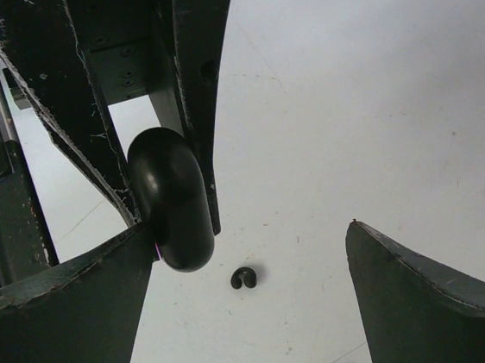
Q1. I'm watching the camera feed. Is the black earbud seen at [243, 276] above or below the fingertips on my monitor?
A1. Below.

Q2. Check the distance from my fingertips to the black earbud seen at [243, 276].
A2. Approximately 0.241 meters.

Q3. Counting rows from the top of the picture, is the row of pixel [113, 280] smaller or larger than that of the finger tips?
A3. Larger.

